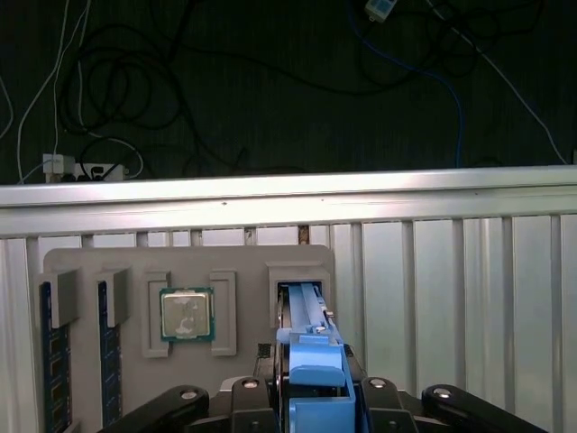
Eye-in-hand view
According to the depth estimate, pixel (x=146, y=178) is 1083 mm from the camera.
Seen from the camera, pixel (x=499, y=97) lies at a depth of 1135 mm.
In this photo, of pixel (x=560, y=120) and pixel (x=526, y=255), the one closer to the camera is pixel (x=526, y=255).
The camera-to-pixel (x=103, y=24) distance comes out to 1066 mm.
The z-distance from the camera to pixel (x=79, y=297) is 250 mm.
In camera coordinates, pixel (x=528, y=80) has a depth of 1139 mm.
